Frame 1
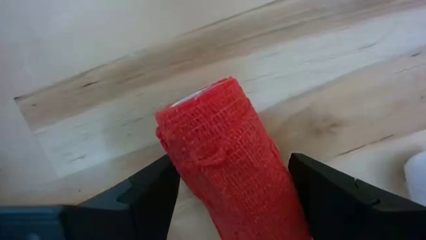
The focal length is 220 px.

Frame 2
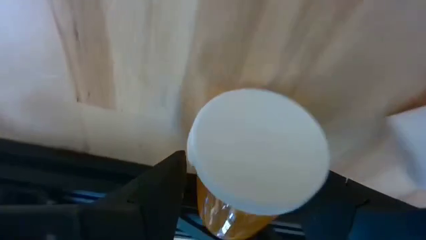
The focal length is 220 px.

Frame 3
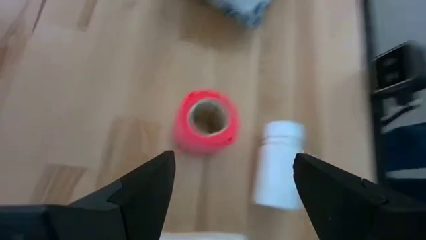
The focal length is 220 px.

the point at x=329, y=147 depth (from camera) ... 0.242 metres
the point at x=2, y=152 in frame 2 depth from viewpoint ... 0.114 metres
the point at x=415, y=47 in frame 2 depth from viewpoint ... 0.070 metres
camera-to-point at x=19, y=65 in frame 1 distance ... 0.099 metres
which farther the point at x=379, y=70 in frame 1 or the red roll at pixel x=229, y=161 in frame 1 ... the point at x=379, y=70 in frame 1
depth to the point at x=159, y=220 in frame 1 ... 0.077 metres
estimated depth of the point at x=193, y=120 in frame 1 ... 0.078 metres
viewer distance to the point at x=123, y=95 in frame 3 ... 0.208 metres
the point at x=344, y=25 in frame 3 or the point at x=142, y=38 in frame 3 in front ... the point at x=142, y=38 in frame 3
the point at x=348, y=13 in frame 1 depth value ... 0.103 metres
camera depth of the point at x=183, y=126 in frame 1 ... 0.078 metres
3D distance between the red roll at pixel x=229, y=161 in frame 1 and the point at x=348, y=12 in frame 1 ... 0.091 metres
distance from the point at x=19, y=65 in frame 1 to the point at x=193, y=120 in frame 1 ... 0.087 metres
